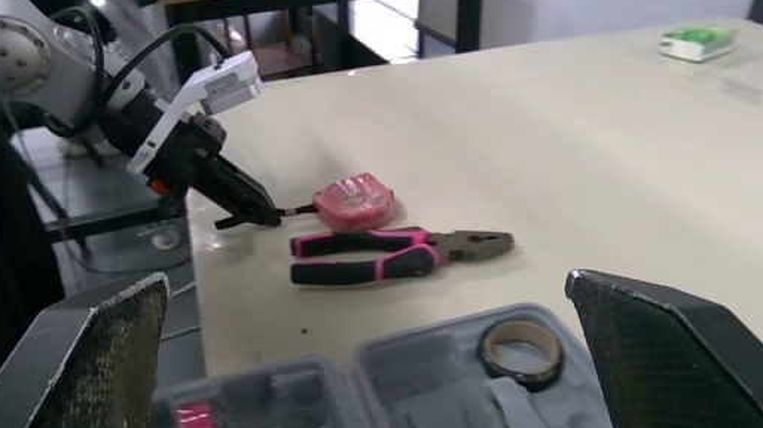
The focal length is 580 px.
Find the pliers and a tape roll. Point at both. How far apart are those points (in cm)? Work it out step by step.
Pliers: pixel (417, 248), depth ≈ 38.8 cm
Tape roll: pixel (512, 330), depth ≈ 32.1 cm
Difference in the image plane ≈ 6.2 cm
Depth difference = 38.8 - 32.1 = 6.7 cm
Straight-line distance = √(difference in the image plane² + depth difference²) = √(6.2² + 6.7²) = 9.1 cm
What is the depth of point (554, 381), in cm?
29.5
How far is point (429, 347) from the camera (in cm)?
31.5
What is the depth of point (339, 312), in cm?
36.7
